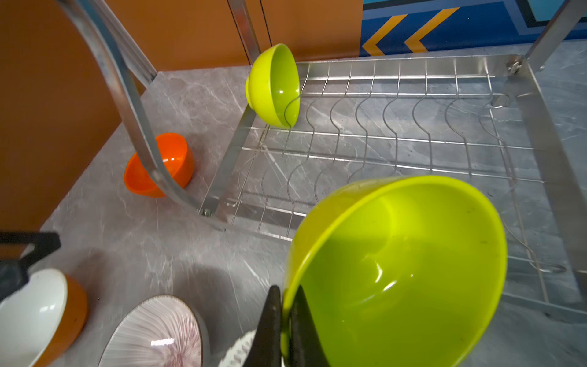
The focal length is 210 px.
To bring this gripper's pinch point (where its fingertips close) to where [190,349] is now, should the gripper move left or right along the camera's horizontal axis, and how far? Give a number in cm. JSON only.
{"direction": "left", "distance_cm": 11.3}

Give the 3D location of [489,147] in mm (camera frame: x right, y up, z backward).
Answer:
(284, 42, -288)

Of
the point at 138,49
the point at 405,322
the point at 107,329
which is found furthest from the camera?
the point at 138,49

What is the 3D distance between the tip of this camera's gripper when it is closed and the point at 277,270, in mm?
185

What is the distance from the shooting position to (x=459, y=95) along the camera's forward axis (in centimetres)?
34.1

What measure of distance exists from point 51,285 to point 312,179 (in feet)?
1.317

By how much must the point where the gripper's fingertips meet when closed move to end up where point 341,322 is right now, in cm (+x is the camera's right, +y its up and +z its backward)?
(3.5, -3.8, -4.1)

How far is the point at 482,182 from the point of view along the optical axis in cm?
26.7

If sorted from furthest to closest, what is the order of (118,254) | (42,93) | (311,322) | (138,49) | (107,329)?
(138,49)
(42,93)
(118,254)
(107,329)
(311,322)

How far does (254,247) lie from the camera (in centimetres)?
29.2

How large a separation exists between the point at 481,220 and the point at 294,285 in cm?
9.4

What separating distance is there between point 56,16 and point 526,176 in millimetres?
891

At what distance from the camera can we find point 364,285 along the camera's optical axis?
5.76 inches

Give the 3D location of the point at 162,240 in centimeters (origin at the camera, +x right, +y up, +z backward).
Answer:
(-20.0, -9.2, -33.0)

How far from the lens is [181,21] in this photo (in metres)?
0.498

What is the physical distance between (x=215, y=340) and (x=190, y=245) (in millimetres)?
127

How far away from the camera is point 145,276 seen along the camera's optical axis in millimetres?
307

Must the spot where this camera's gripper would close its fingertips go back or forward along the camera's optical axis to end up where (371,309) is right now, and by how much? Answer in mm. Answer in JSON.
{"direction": "forward", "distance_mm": 45}

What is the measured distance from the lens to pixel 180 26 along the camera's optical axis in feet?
1.673

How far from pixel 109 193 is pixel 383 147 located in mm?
521

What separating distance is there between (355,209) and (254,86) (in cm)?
25.4

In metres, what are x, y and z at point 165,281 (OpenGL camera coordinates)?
(-0.176, -0.138, -0.297)

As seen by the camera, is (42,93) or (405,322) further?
(42,93)

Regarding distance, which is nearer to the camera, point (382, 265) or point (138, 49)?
point (382, 265)

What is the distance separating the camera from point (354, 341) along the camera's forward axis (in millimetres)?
129

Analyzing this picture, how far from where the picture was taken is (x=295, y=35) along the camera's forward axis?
0.471 meters
